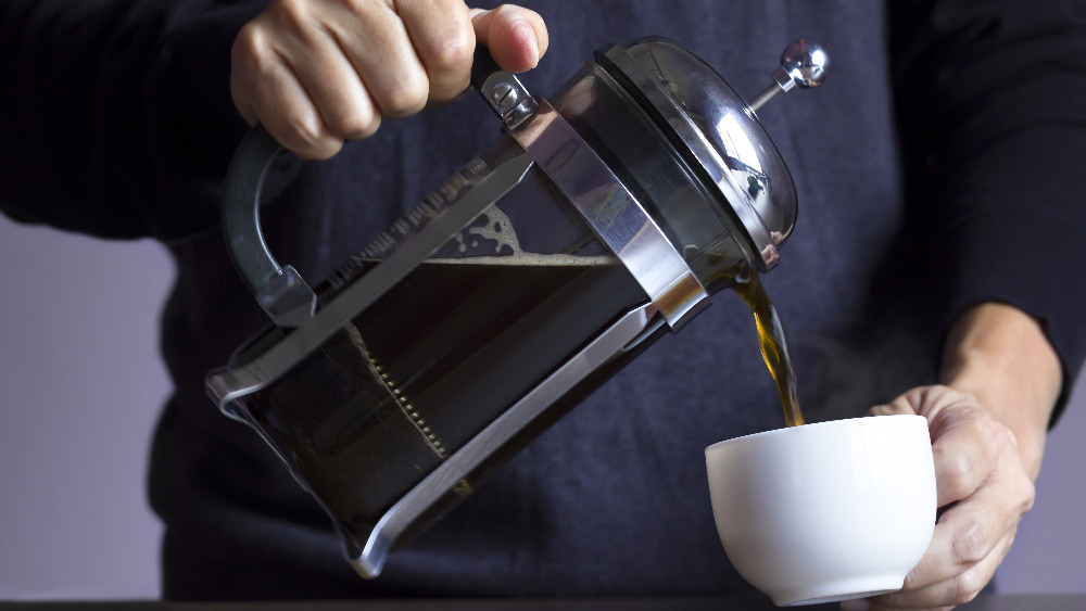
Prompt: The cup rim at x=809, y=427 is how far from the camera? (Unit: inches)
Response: 18.6

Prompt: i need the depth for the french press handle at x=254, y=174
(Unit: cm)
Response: 47.6

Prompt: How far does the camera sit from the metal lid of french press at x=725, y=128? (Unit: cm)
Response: 47.4

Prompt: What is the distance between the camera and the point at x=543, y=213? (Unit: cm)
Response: 47.7

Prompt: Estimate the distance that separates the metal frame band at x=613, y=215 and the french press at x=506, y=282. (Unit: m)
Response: 0.046

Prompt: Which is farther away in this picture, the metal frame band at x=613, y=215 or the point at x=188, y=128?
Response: point at x=188, y=128

